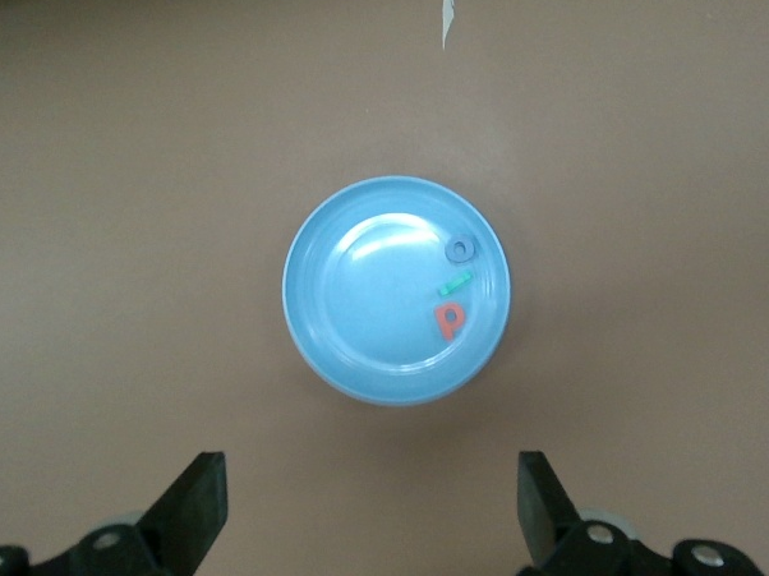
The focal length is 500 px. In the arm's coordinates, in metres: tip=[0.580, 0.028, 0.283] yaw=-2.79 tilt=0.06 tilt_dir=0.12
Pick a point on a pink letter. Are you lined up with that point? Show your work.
Pink letter: pixel (447, 319)
Going straight down, the gripper lands at: (412, 320)
Offset right in the picture ≈ 0.031 m
Offset up in the picture ≈ 0.000 m
Picture right, in the arm's axes = (cos(yaw), sin(yaw)) = (cos(-2.79), sin(-2.79)) = (-0.939, -0.344)
Picture up, in the arm's axes = (-sin(yaw), cos(yaw)) = (0.344, -0.939)
Move = offset right · picture right + offset up · picture up = 0.031 · (-0.939, -0.344) + 0.000 · (0.344, -0.939) = (-0.029, -0.011) m
Target = tip + move = (0.580, 0.028) + (-0.029, -0.011) = (0.551, 0.017) m
Length of the move = √((-0.029)² + (-0.011)²) = 0.031 m
Lined up (within 0.02 m)? 0.031 ≥ 0.02, so no
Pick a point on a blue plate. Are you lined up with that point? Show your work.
Blue plate: pixel (350, 308)
Going straight down, the gripper lands at: (412, 320)
Offset right in the picture ≈ -0.056 m
Offset up in the picture ≈ 0.012 m
Picture right, in the arm's axes = (cos(yaw), sin(yaw)) = (cos(-2.79), sin(-2.79)) = (-0.939, -0.344)
Picture up, in the arm's axes = (-sin(yaw), cos(yaw)) = (0.344, -0.939)
Move = offset right · picture right + offset up · picture up = -0.056 · (-0.939, -0.344) + 0.012 · (0.344, -0.939) = (0.057, 0.008) m
Target = tip + move = (0.580, 0.028) + (0.057, 0.008) = (0.637, 0.036) m
Length of the move = √(0.057² + 0.008²) = 0.058 m
Lined up (within 0.02 m)? 0.058 ≥ 0.02, so no
